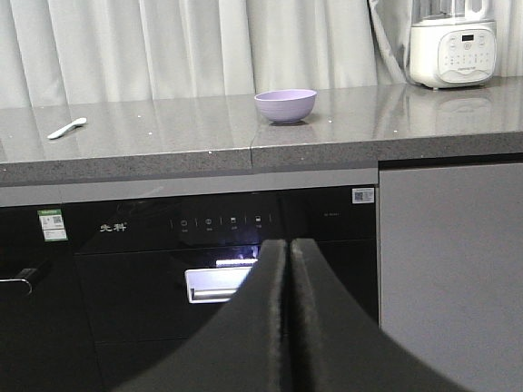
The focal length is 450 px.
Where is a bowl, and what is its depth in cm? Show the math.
Pixel: (283, 105)
Opposite edges: (256, 106), (312, 106)
Span in pixels = 312 - 256 = 56 px
Actual span ≈ 11.8 cm
Depth = focal length * actual span / span in pixels = 450 * 11.8 / 56 = 94.8 cm
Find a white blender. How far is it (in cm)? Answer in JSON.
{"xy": [452, 37], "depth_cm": 114.3}
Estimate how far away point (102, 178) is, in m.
0.835
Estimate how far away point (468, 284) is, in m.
0.886
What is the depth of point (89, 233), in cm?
87.8
